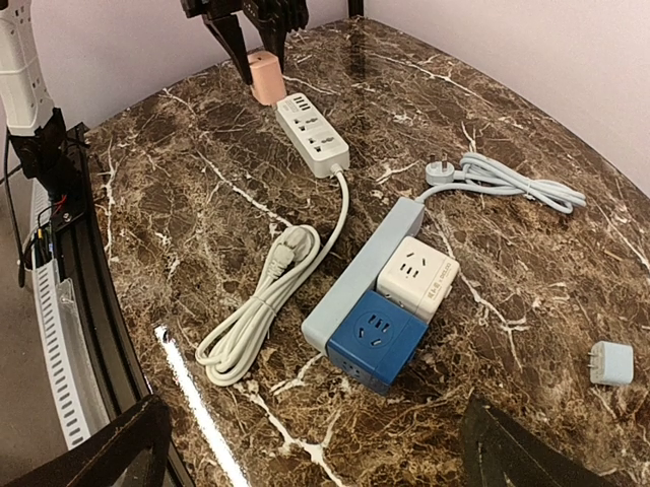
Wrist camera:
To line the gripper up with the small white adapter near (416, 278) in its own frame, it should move 85 millimetres right and 61 millimetres down.
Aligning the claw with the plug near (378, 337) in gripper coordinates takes 47 millimetres right and 87 millimetres down.
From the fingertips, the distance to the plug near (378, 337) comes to 171 millimetres.
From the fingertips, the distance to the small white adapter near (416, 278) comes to 210 millimetres.
